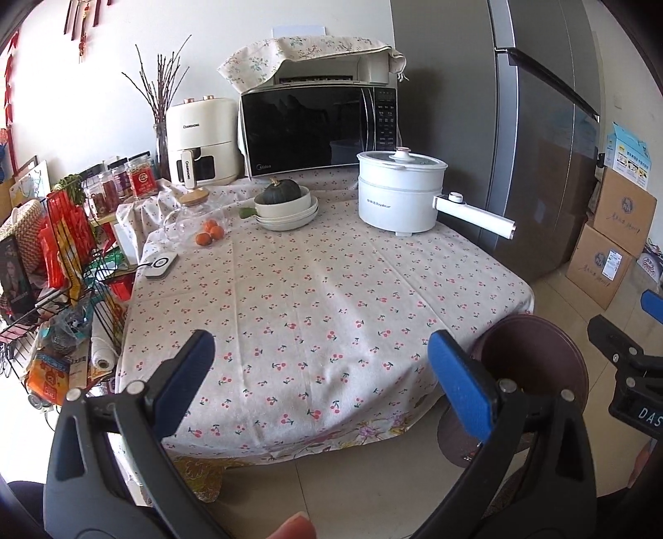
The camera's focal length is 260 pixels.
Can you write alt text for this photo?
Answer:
A table with a patterned cloth holds kitchen appliances, bowls and food beside a tall grey refrigerator, with gripper arms in the foreground.
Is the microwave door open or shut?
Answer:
Shut
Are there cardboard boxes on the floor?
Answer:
Yes, brown cardboard boxes are stacked on the floor at the right.
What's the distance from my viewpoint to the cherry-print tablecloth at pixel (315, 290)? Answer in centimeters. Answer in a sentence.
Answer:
Looking through the camera, the cherry-print tablecloth at pixel (315, 290) is about 44.8 cm away.
